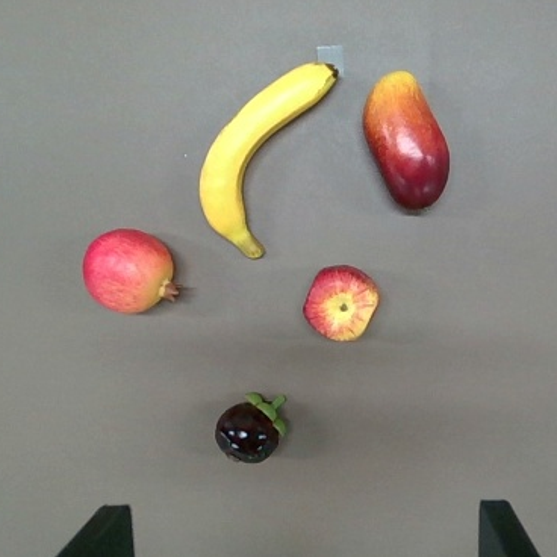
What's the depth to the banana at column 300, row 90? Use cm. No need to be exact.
Maybe 51 cm.
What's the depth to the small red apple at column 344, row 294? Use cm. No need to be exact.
Maybe 52 cm.
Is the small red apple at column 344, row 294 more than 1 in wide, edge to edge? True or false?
true
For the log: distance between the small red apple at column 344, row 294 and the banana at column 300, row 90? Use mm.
Best guess: 183 mm.
